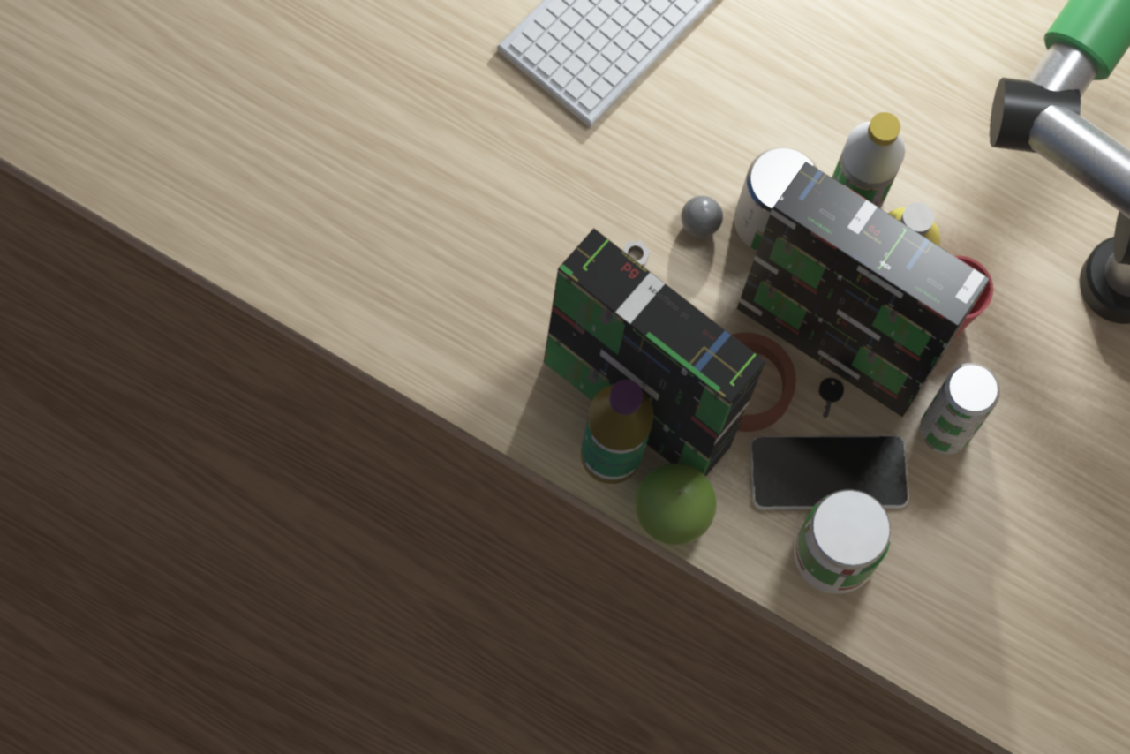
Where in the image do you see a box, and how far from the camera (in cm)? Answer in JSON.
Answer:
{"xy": [650, 350], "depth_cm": 227.9}

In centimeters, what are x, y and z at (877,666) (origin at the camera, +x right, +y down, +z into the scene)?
(30.3, 28.0, 244.4)

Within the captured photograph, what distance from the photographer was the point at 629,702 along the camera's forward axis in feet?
10.684

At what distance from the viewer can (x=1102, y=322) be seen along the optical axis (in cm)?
257.1

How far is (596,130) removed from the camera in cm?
260.7

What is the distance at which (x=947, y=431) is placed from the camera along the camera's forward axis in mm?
2450

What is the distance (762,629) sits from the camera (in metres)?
3.298

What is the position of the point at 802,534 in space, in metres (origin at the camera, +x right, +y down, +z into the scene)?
(0.227, 0.151, 2.418)

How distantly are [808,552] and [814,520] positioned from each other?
3.7 centimetres

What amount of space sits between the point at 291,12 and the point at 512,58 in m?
0.236

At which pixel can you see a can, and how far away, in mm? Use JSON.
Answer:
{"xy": [960, 408], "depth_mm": 2392}

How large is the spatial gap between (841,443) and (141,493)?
1.156 m

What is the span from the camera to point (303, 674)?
10.641 ft

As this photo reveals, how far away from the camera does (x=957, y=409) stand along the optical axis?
7.853ft

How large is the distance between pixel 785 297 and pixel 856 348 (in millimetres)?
85

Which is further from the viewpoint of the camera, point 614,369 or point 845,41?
point 845,41

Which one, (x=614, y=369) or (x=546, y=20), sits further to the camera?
(x=546, y=20)

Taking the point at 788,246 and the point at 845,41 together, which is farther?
the point at 845,41

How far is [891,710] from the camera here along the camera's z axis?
10.739 feet
